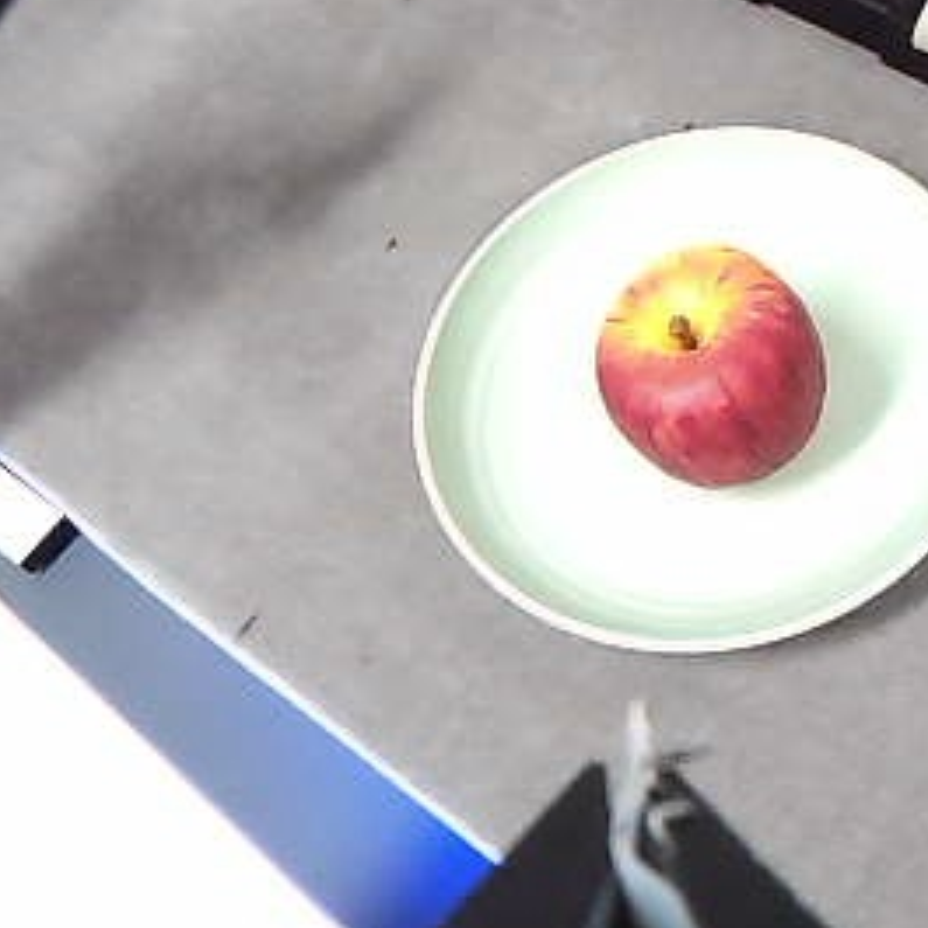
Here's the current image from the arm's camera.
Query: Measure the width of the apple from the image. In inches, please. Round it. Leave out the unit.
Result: 3
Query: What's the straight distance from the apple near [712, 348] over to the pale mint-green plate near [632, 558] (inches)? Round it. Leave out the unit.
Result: 3
